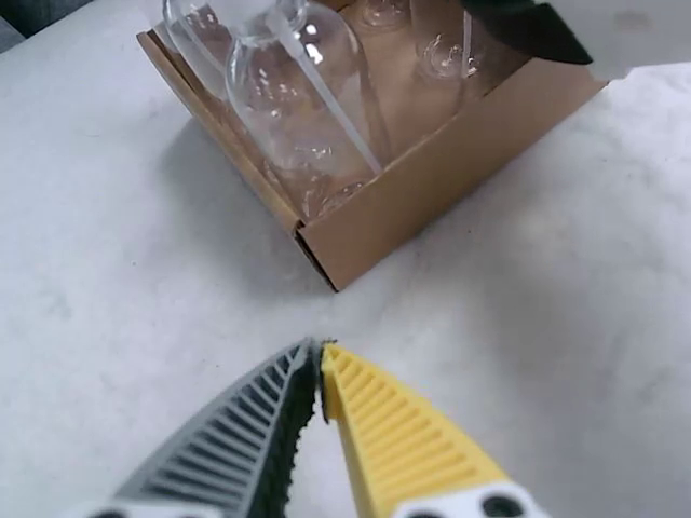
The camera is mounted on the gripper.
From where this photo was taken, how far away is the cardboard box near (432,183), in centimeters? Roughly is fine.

about 19 centimeters

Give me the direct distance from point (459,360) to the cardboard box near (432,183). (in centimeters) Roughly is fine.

about 7 centimeters

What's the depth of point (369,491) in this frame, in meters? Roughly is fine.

about 0.08 meters

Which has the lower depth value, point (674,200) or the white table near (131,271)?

point (674,200)

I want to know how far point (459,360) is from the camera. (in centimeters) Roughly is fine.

about 18 centimeters

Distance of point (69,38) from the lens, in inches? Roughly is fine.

about 15 inches

